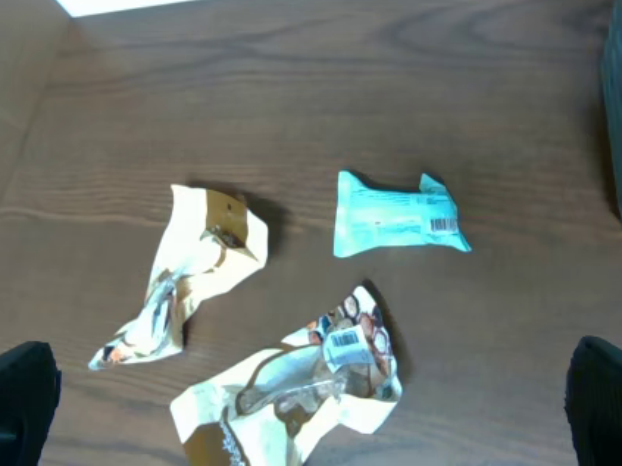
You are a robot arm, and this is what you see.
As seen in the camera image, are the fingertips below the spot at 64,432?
No
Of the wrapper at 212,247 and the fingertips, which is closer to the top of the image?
The wrapper at 212,247
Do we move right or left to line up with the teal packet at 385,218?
Right
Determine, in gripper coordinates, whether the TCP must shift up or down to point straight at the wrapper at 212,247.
Down
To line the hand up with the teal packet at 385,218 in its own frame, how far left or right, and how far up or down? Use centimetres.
Right: 9.5 cm / down: 13.6 cm
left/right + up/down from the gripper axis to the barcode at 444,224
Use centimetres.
Right: 14.5 cm / down: 13.4 cm
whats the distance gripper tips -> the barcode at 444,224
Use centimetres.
36.3 cm
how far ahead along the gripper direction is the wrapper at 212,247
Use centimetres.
33.6 cm
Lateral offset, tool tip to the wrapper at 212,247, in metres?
Left: 0.070 m
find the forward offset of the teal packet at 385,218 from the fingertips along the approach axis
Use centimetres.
32.0 cm
